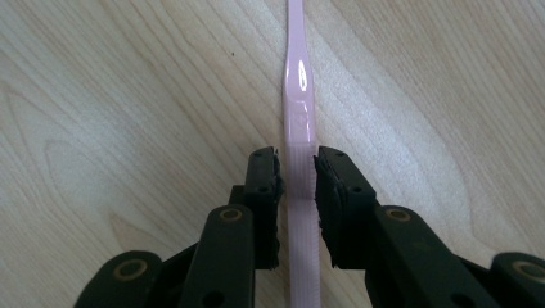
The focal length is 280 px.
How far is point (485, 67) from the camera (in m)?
0.11
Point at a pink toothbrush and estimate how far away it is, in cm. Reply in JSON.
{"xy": [298, 90], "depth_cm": 11.6}
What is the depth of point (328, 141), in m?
0.12
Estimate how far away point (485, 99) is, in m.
0.12
